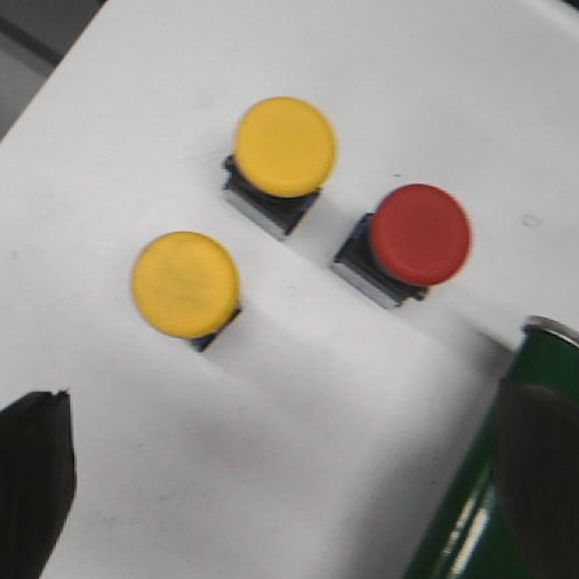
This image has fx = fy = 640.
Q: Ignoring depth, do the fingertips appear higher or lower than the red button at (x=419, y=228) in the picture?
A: Lower.
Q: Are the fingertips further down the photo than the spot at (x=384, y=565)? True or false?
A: False.
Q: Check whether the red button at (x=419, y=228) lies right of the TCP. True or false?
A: True.
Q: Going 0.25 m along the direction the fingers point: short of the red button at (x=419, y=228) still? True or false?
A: False.
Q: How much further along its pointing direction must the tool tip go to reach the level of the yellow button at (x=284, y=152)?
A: 0.141 m.
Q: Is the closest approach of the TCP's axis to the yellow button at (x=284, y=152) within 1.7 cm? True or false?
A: False.
